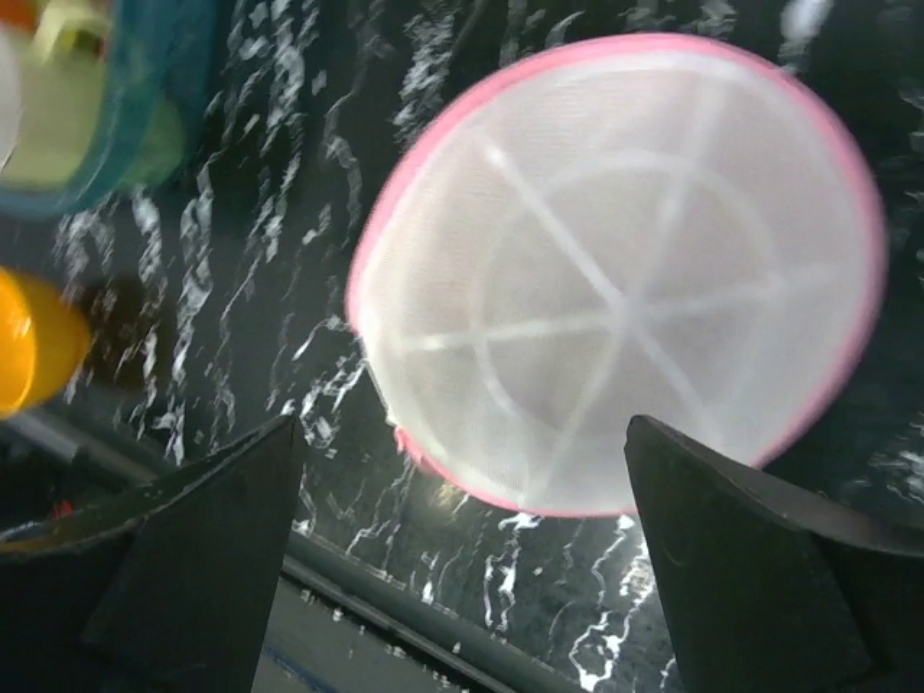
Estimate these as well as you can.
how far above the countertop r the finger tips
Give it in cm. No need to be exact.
The drop is 16cm.
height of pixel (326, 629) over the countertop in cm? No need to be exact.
Its height is 0cm.
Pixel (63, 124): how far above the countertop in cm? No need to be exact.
Its height is 9cm.
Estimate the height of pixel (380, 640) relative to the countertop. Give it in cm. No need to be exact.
Its height is 0cm.
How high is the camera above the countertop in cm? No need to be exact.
The camera is at 30cm.
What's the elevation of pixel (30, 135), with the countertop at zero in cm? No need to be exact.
It's 11cm up.
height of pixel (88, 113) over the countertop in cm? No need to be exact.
Its height is 8cm.
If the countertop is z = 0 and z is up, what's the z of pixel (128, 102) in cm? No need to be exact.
It's 8cm up.
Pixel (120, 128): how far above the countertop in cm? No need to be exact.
It's 8cm up.
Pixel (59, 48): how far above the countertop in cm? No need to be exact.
Its height is 10cm.
